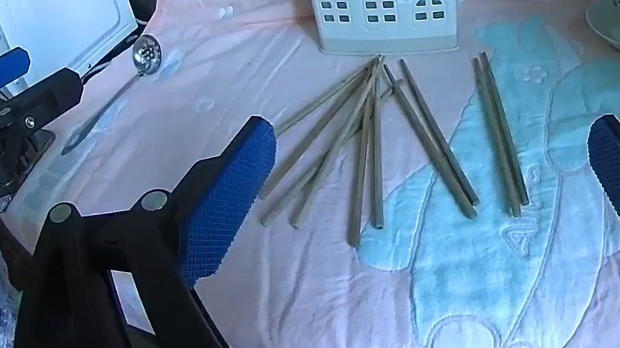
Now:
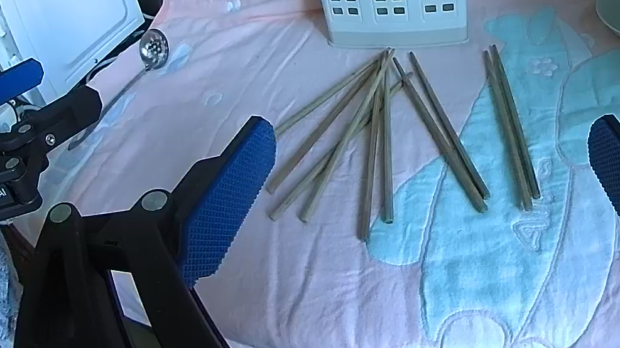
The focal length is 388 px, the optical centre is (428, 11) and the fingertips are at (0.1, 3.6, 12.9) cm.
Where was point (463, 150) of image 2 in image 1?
[453, 156]
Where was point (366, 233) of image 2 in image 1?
[356, 239]
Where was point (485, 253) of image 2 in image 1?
[474, 258]
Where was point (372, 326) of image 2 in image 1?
[362, 331]
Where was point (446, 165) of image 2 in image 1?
[436, 171]
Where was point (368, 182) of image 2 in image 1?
[358, 189]
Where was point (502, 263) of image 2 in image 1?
[491, 268]
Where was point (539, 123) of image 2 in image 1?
[528, 130]
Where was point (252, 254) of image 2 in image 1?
[244, 259]
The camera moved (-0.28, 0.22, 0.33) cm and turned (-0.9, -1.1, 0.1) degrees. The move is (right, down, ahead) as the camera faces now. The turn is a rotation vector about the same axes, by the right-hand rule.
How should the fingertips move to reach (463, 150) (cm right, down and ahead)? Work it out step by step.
Match in image 1: (453, 156)
Lens distortion: small
With the camera's turn undone = (453, 156) rotated by (0.9, 1.1, -0.1) degrees = (461, 149)
Shift in x = 461 - 463 = -2 px, too small to triangulate
Estimated depth ≈ 33.1 cm
Right of the camera ≈ 3.1 cm
Down from the camera ≈ 12.4 cm
Offset = (right, down, depth) - fingertips = (3.1, 12.4, 33.1) - (0.1, 3.6, 12.9) = (3.0, 8.8, 20.2) cm
Would the fingertips close on that exact spot? no
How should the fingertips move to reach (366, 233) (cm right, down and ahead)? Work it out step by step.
Match in image 1: (356, 239)
Lens distortion: too large to triangulate
Estimated depth ≈ 26.0 cm
Right of the camera ≈ -4.8 cm
Down from the camera ≈ 17.1 cm
Offset = (right, down, depth) - fingertips = (-4.8, 17.1, 26.0) - (0.1, 3.6, 12.9) = (-4.9, 13.5, 13.1) cm
Would the fingertips close on that exact spot? no
